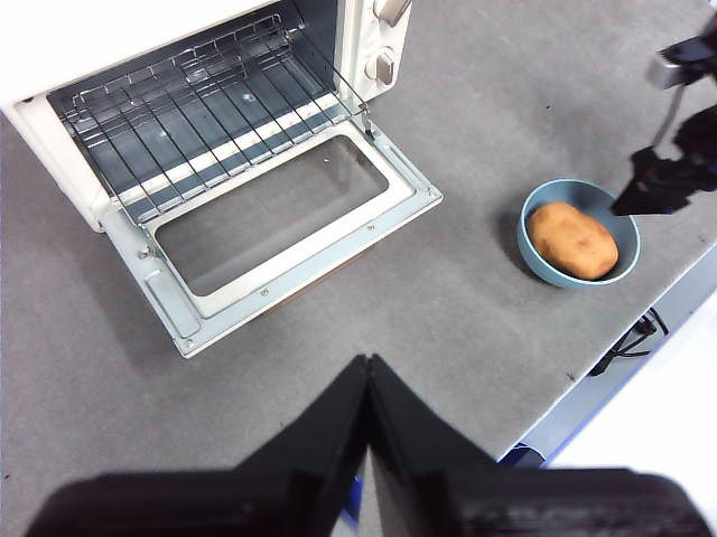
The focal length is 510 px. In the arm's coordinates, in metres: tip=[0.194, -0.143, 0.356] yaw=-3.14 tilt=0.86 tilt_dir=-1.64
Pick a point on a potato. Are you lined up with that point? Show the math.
Potato: pixel (568, 237)
Going straight down, the gripper lands at: (337, 503)
Gap right in the image: about 0.221 m
Gap up in the image: about 0.237 m
Image right, in the arm's axes = (cos(yaw), sin(yaw)) = (cos(-3.14), sin(-3.14)) = (-1.000, -0.002)
Image up, in the arm's axes = (-sin(yaw), cos(yaw)) = (0.002, -1.000)
Move = gap right * image right + gap up * image up = 0.221 * (-1.000, -0.002) + 0.237 * (0.002, -1.000) = (-0.221, -0.237) m
New position = tip + move = (0.194, -0.143) + (-0.221, -0.237) = (-0.027, -0.380) m
Length of the move = sqrt((-0.221)^2 + (-0.237)^2) = 0.324 m
Lined up (within 0.02 m)? 0.324 >= 0.02, so no
